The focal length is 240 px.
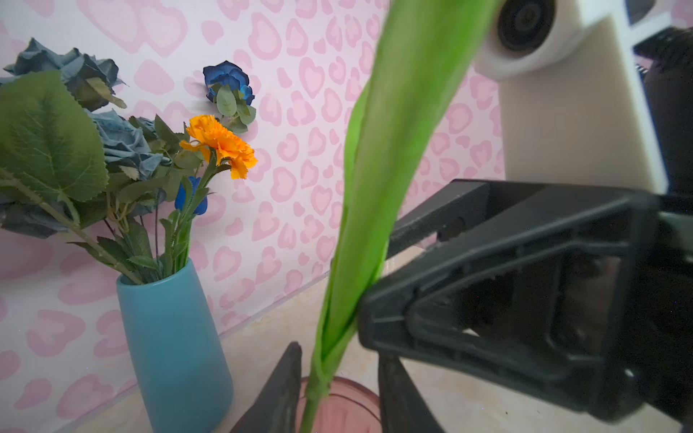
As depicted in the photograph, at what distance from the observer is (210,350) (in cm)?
30.9

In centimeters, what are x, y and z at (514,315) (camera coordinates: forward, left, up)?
(8.7, -6.4, -3.3)

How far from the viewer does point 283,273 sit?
1.924 feet

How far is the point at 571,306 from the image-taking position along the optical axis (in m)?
0.079

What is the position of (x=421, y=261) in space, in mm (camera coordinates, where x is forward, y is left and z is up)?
(71, -25, -12)

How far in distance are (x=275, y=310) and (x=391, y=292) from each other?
0.516 m

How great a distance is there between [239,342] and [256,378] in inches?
3.51

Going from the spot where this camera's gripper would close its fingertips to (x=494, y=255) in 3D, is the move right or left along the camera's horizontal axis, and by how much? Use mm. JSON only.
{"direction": "right", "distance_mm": 47}

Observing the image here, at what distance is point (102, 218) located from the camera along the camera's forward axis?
0.231 meters

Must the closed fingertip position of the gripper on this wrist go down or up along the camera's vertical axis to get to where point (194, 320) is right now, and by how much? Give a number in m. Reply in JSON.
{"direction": "down", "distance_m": 0.065}

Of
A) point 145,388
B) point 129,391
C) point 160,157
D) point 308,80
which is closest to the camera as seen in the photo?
point 160,157

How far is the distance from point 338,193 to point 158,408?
517 mm

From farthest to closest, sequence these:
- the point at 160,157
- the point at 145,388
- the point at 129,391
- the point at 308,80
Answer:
the point at 308,80 > the point at 129,391 > the point at 145,388 > the point at 160,157

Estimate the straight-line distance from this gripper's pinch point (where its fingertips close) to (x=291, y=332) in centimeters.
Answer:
42.0

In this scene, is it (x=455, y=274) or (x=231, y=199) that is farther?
(x=231, y=199)

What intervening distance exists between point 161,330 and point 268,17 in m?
0.512

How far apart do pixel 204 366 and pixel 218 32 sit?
47.8 cm

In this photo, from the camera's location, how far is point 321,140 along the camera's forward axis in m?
0.596

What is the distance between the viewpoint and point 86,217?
22.3cm

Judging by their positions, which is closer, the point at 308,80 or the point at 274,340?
the point at 274,340

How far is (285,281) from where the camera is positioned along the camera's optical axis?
595 mm

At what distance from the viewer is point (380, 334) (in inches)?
2.66

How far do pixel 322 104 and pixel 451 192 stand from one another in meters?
0.535

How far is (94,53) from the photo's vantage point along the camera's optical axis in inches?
12.40

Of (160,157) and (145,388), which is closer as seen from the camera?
(160,157)

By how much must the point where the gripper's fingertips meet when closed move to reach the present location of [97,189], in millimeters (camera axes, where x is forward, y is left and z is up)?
(88, 179, 70)

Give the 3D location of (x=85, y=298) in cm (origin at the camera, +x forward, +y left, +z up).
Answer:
(34.6, 36.0, -11.1)
